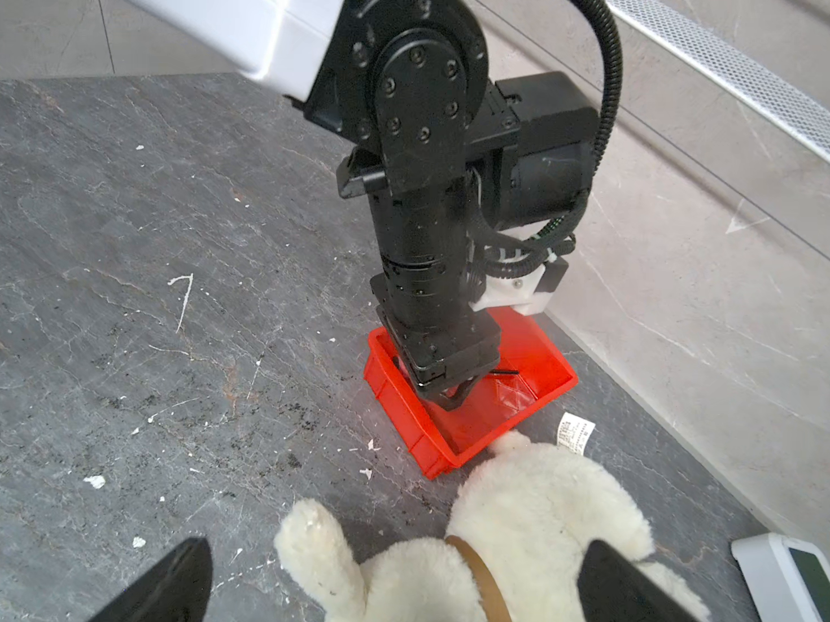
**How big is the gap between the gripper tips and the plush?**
approx. 20.1 centimeters

